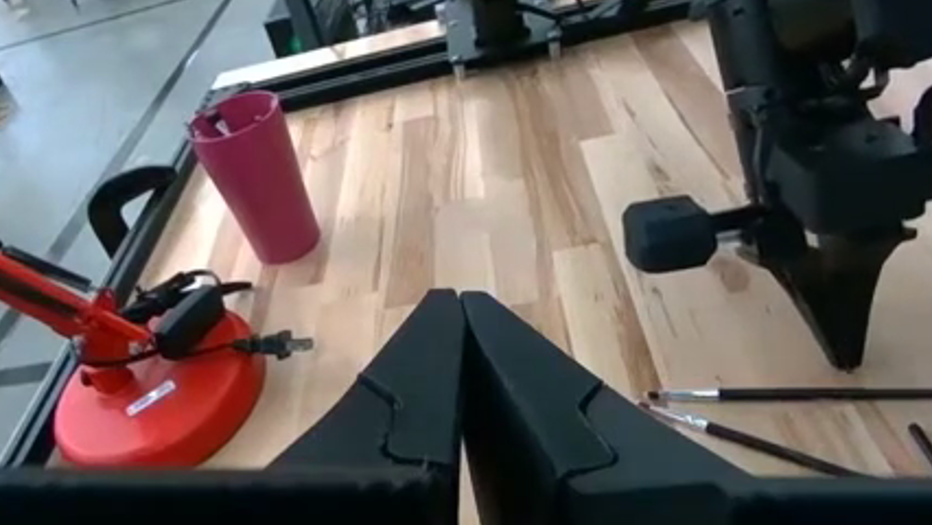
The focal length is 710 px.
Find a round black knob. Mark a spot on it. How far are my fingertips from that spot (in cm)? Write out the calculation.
Where the fingertips would meet: pixel (462, 338), depth ≈ 11.0 cm
Round black knob: pixel (668, 230), depth ≈ 38.3 cm
Forward = object depth - fingertip depth = 38.3 - 11.0 = 27.3 cm
Right of the fingertips ≈ 13.7 cm
Down from the fingertips ≈ -1.0 cm
Straight-line distance = √(forward² + right² + down²) = √(27.3² + 13.7² + (-1.0)²) = 30.6 cm
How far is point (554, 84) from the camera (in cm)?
73.2
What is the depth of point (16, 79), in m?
4.26
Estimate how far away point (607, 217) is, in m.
0.54
